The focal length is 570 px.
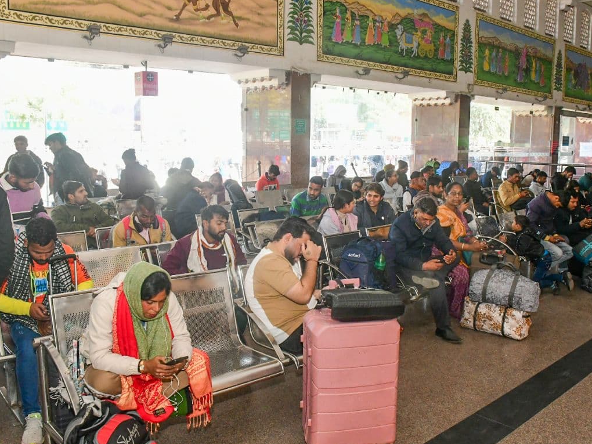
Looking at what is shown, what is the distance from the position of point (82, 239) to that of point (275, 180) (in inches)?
220

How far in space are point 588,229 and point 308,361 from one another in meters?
5.88

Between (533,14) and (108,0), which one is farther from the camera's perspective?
(533,14)

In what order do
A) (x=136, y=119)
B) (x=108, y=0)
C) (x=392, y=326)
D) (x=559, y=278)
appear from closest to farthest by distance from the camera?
1. (x=392, y=326)
2. (x=559, y=278)
3. (x=108, y=0)
4. (x=136, y=119)

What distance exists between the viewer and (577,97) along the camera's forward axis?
23118 millimetres

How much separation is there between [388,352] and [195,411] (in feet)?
3.83

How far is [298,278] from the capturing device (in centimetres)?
391

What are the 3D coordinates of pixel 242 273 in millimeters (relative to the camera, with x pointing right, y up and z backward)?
(-426, -407, -4578)

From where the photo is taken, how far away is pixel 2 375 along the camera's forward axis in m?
4.72

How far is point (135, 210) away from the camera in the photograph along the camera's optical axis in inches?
220

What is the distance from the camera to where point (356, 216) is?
22.2ft

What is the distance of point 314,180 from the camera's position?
807 cm

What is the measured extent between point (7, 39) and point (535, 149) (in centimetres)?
1970

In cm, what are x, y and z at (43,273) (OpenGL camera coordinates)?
(-164, -34, -380)

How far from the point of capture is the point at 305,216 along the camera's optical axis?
7.78 metres

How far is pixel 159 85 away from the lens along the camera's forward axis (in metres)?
12.0

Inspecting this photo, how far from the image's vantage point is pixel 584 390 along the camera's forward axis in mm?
4371

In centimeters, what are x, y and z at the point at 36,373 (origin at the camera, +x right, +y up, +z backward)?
(-164, -96, -370)

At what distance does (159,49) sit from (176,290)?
7.11 metres

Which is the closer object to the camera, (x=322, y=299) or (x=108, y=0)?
(x=322, y=299)

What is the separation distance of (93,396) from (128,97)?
9520 millimetres

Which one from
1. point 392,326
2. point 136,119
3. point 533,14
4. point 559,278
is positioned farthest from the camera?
point 533,14

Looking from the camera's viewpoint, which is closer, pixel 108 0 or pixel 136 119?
pixel 108 0
